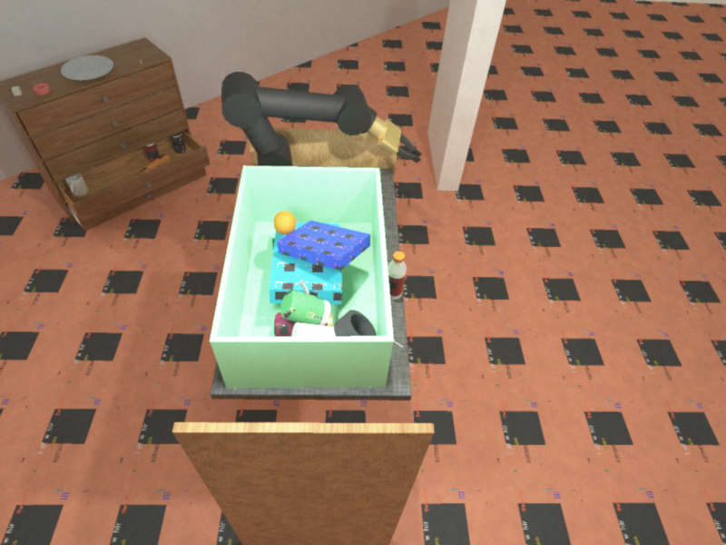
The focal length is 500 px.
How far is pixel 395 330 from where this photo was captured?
1388mm

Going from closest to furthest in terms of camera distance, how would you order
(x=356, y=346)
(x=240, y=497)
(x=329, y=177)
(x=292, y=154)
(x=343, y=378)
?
(x=356, y=346) < (x=343, y=378) < (x=240, y=497) < (x=329, y=177) < (x=292, y=154)

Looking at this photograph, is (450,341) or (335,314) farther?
(450,341)

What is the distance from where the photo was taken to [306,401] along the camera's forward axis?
7.153ft

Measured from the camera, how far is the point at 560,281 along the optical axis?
2.690 metres

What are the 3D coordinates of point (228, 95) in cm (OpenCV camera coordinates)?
(-36.0, -47.2, 133.6)

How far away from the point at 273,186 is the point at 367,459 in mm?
832

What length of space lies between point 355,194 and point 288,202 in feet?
0.696

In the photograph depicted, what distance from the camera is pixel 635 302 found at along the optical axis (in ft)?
8.605

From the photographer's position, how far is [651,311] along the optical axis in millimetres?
2589

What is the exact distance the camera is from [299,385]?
125.5 centimetres

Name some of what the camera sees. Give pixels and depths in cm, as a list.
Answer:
- bottle (397, 275): 137.0 cm
- box (324, 244): 132.2 cm
- jar (305, 308): 122.1 cm

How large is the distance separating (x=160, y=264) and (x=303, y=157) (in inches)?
49.39

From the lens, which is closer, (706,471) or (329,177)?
(329,177)

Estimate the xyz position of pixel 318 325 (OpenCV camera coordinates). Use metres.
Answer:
(-0.111, 0.131, 1.234)

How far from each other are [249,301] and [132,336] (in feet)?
3.994

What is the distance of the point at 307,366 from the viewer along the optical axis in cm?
118.2

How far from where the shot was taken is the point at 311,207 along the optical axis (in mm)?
1586
